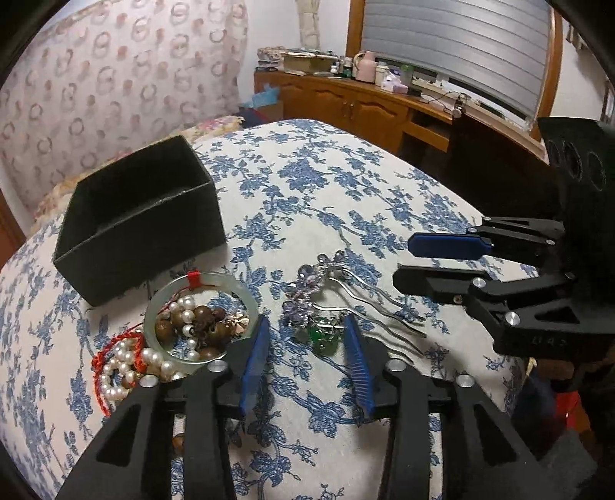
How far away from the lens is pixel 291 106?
1.551m

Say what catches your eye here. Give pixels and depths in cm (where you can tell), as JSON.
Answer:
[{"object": "empty black box", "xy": [138, 219], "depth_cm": 11.6}, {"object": "wooden dresser", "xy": [364, 104], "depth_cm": 112.6}, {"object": "pale jade bangle", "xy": [200, 319]}]

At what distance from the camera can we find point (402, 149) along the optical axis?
115.9 cm

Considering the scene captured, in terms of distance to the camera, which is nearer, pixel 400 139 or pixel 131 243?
pixel 131 243

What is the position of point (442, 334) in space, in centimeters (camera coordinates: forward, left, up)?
(13.9, -9.4, -5.0)

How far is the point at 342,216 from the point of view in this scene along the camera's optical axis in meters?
0.207

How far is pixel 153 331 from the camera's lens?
0.113 m

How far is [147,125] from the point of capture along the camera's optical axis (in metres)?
1.353

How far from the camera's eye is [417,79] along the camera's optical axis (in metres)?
1.122

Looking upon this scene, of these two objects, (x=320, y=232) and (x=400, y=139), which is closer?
(x=320, y=232)

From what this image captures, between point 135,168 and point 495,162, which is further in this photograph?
point 495,162

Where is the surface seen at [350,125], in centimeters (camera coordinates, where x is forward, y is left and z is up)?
(128.2, -26.8, 85.2)

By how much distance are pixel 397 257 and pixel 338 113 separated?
146.7 centimetres

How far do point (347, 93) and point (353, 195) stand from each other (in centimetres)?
135.8

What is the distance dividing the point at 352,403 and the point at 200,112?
2217 millimetres

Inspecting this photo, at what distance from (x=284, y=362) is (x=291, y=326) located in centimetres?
2.2

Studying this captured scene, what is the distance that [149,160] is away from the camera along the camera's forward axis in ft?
0.610

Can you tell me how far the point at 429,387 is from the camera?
0.216 feet
